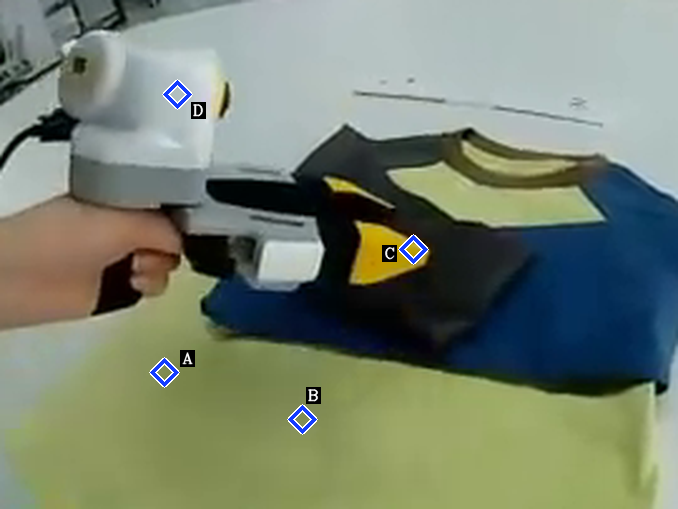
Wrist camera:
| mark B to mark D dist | 17.4 centimeters |
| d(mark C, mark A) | 17.7 centimeters |
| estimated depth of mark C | 29.1 centimeters |
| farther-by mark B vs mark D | 6.8 centimeters |
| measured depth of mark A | 32.6 centimeters |
